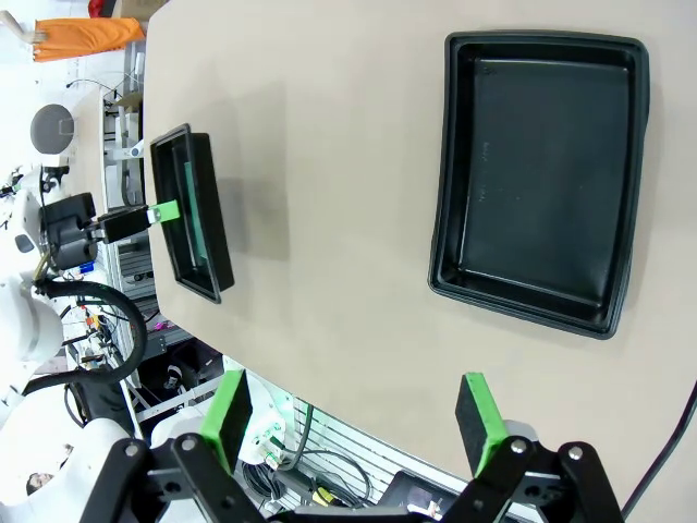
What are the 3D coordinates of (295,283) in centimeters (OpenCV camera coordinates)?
(-5.8, 1.3, 43.1)

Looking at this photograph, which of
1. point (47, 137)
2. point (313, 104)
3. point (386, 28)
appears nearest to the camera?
point (386, 28)

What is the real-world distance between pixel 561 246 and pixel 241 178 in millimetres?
365

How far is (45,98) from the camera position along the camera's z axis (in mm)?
2134

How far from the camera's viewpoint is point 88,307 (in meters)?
1.559

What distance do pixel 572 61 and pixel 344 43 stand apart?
0.205m

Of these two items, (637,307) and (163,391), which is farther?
(163,391)

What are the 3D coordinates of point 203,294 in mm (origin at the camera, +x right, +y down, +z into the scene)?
(-173, 27, 443)

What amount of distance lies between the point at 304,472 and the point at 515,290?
0.676m

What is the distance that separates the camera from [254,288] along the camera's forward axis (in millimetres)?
485

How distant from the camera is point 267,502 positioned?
862 millimetres

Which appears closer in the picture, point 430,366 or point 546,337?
point 546,337

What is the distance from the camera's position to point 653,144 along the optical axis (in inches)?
7.28

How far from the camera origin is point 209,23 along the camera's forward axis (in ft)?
1.446

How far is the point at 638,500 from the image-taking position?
22.1 cm

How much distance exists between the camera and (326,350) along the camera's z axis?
0.423m

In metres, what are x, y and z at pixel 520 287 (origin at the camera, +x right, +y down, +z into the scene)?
(0.125, 0.011, 0.265)

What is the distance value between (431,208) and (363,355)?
0.167 metres

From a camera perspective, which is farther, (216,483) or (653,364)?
(653,364)

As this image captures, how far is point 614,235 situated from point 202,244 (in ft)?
1.412

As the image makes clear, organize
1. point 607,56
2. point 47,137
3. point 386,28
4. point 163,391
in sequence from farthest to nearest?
point 163,391 > point 47,137 > point 386,28 > point 607,56

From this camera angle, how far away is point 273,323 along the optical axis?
475 mm

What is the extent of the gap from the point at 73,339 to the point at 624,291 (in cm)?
251.9
